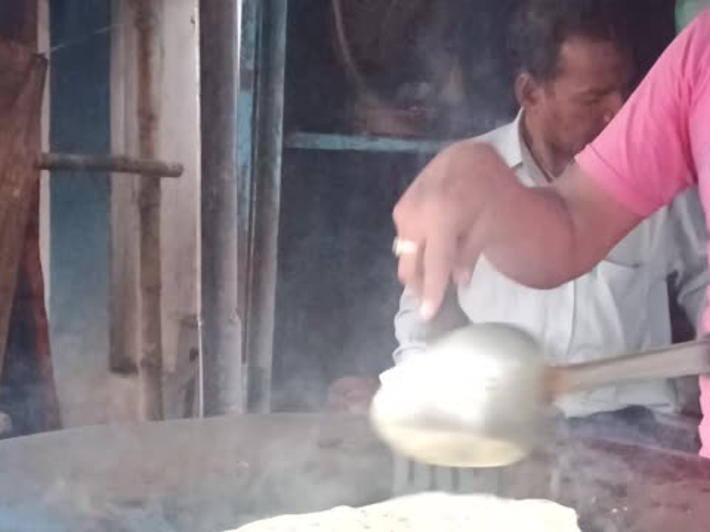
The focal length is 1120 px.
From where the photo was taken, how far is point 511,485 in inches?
58.1

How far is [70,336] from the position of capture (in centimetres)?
312

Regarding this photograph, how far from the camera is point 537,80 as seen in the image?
9.32ft

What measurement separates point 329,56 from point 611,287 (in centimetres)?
92

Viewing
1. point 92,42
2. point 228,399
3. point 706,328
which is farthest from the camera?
point 92,42

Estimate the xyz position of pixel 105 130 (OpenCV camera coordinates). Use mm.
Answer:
(-689, -374, 3101)

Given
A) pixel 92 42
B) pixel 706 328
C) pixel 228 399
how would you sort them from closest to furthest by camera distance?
pixel 706 328
pixel 228 399
pixel 92 42

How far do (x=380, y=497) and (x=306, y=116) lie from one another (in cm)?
157

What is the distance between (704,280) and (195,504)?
1.87 m

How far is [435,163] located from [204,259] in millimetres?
1177

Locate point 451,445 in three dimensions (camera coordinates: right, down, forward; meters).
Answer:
(0.11, 0.20, 1.27)

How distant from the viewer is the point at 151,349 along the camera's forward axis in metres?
3.07

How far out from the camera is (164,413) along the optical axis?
10.4ft

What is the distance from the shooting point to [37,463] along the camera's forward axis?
4.49 feet

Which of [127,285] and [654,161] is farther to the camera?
[127,285]

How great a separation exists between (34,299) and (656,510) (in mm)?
1793

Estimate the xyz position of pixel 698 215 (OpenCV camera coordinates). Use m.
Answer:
(0.87, -0.13, 2.82)

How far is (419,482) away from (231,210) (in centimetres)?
115

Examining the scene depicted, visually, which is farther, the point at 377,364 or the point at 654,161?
the point at 377,364

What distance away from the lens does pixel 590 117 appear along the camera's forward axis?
276 cm

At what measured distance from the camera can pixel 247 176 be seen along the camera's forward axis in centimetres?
271

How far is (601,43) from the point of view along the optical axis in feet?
9.01

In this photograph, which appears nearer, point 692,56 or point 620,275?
point 692,56
